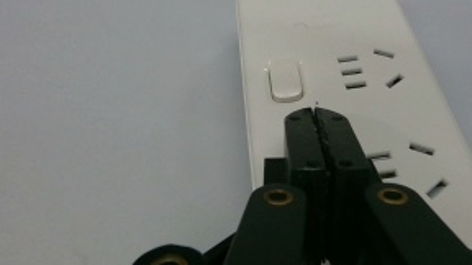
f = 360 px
What's the z-distance of the white power strip from the camera in mm? Roughly is fine. Format: JSON -> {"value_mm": 133}
Measure the width of the rocker switch from the image. Report lengths in mm. Roughly is fine. Format: JSON -> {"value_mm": 11}
depth of the rocker switch
Report lengths in mm. Roughly is fine. Format: JSON -> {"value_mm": 130}
